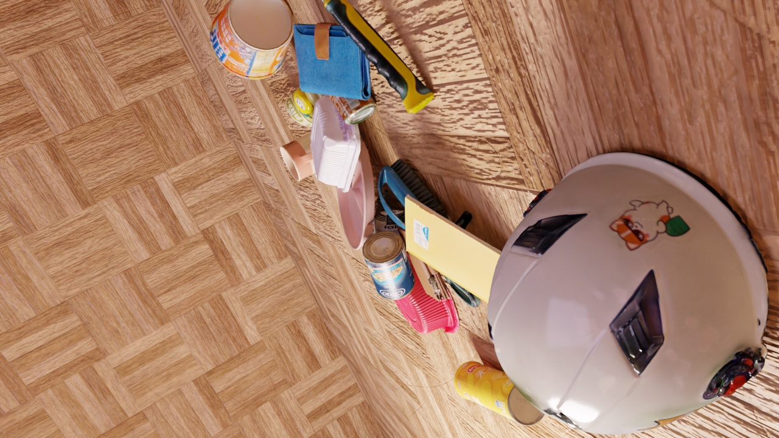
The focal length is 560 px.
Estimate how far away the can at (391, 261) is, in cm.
99.8
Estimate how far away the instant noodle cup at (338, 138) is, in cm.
98.5
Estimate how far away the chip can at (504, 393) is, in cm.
95.1
